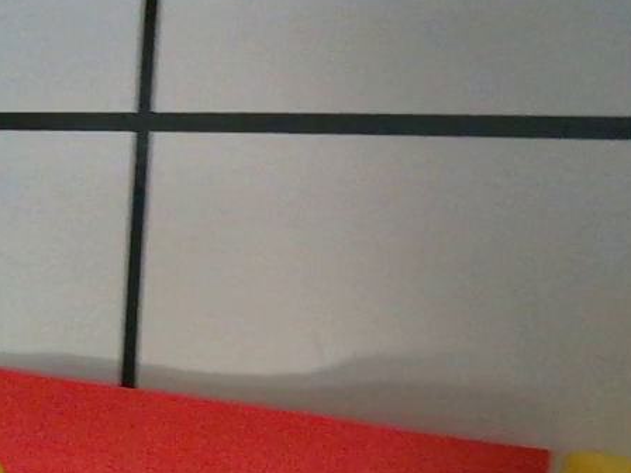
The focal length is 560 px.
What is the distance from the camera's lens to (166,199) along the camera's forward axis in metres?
0.112

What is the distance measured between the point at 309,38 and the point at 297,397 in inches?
2.71

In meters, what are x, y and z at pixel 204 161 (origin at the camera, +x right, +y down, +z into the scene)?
(-0.022, -0.015, 0.111)

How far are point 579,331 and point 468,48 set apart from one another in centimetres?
5.4

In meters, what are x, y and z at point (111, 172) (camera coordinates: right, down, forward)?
(-0.043, -0.013, 0.114)

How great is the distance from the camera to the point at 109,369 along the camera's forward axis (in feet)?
0.369

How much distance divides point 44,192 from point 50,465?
6.0cm

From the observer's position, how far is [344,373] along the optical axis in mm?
105

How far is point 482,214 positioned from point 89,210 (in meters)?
0.078

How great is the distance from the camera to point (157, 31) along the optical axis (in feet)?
0.376

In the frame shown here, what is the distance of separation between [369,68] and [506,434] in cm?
7.1

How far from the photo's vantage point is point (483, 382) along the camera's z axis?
0.101 meters

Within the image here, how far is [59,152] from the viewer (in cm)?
11.7

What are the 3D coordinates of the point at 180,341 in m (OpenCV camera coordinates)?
(-0.027, 0.021, 0.110)

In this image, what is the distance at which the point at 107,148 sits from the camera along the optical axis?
11.5 cm

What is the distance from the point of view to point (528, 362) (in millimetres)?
100

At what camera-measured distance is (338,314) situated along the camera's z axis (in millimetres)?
106

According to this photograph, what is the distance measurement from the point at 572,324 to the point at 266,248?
0.056 metres
